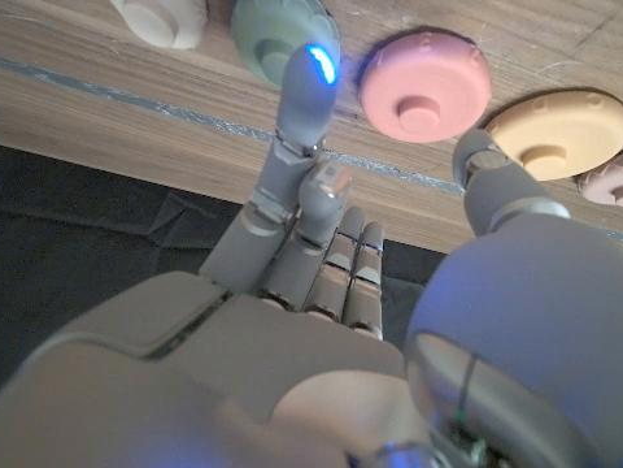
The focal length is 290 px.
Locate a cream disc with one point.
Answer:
(161, 16)

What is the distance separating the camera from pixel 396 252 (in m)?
0.573

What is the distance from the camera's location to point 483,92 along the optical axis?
162mm

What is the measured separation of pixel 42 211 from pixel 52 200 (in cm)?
2.2

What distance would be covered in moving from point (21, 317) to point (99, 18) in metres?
0.520

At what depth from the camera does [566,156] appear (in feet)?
0.638

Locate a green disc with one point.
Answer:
(284, 37)

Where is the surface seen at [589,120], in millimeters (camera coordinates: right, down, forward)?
(170, -64, 161)

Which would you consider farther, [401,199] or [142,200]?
[142,200]

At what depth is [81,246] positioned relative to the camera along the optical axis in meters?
0.535

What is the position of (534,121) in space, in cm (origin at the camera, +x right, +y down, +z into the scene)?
(14.3, -6.7, 17.3)

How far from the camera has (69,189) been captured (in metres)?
0.544

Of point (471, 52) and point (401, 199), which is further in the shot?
point (401, 199)

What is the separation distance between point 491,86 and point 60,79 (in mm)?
354

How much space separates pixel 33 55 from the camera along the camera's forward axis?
0.261 metres

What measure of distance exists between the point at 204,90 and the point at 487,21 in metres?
0.208

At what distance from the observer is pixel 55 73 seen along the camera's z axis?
0.916ft

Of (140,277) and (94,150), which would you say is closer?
(94,150)

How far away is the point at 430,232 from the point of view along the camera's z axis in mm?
465
